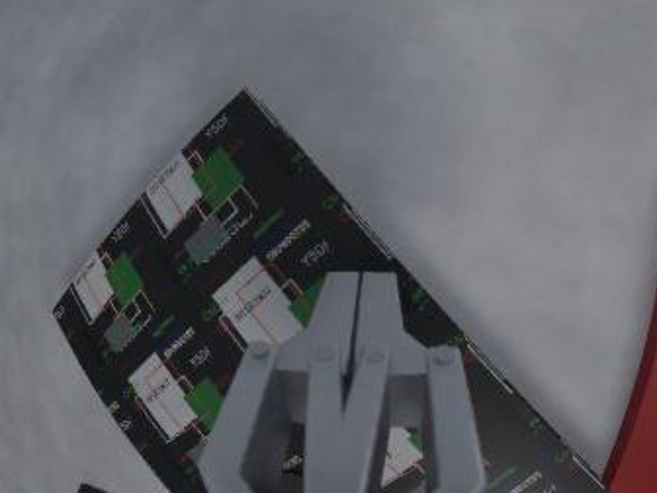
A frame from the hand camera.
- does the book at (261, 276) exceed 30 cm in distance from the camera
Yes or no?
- No
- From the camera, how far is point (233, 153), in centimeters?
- 14.8 cm
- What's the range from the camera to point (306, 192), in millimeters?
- 140 mm
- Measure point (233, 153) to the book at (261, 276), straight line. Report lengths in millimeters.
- 48 mm
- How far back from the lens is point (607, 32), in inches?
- 5.0 in
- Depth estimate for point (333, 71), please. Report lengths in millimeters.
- 156 mm
